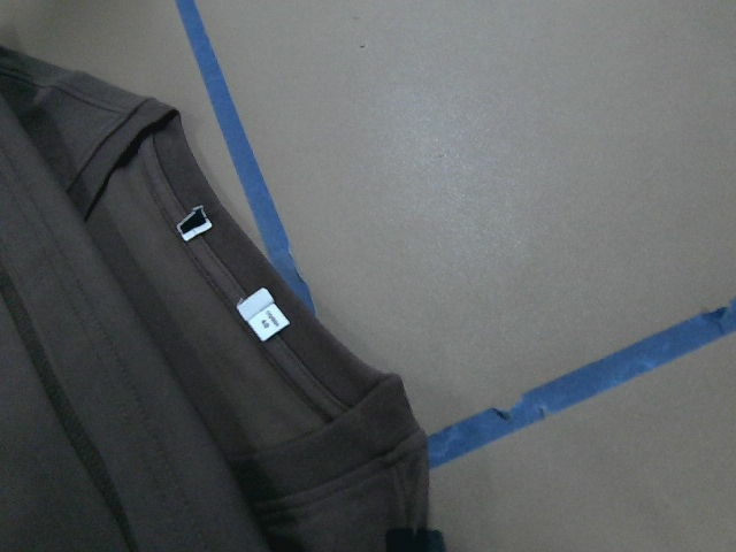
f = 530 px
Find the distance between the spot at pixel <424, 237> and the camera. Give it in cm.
approx. 21.3 centimetres
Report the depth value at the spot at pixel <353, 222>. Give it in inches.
approx. 8.7 inches
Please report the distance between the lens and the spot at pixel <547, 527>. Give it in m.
approx. 0.163 metres
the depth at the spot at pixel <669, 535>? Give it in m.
approx. 0.157 metres
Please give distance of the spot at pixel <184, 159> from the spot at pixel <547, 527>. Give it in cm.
approx. 21.0 centimetres
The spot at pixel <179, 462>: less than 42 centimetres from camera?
yep
